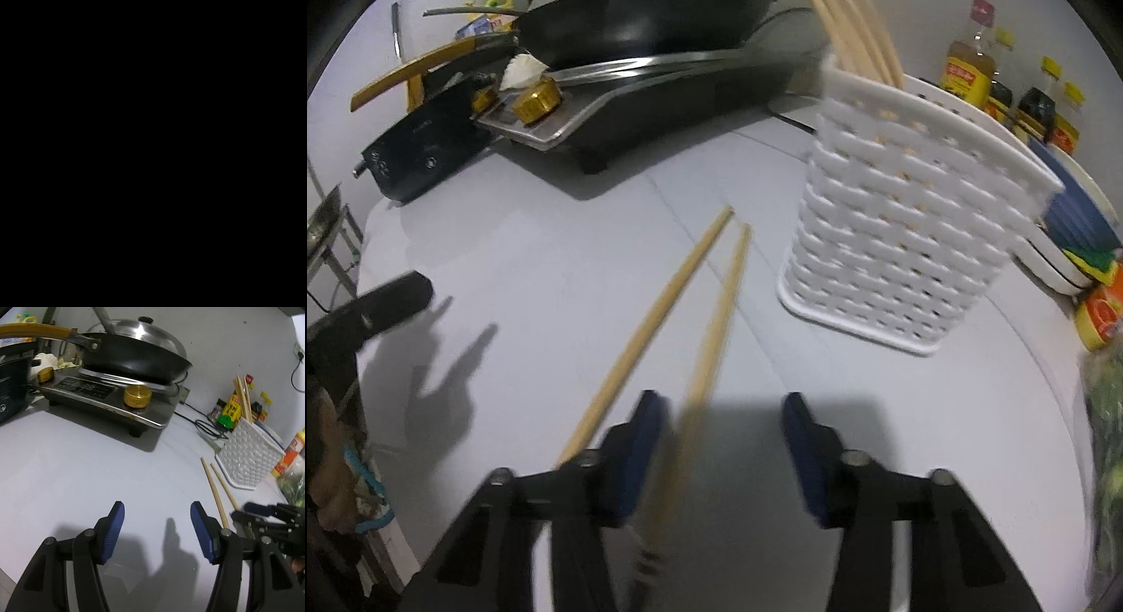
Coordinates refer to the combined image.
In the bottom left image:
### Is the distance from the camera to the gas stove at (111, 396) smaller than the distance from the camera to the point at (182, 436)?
Yes

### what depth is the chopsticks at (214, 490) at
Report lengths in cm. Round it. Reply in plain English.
The chopsticks at (214, 490) appears at a camera distance of 22 centimeters.

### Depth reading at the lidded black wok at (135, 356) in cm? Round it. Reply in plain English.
The depth of the lidded black wok at (135, 356) is 21 centimeters.

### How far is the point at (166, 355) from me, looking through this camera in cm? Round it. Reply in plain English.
Along the camera's viewing axis, the point at (166, 355) is 22 centimeters out.

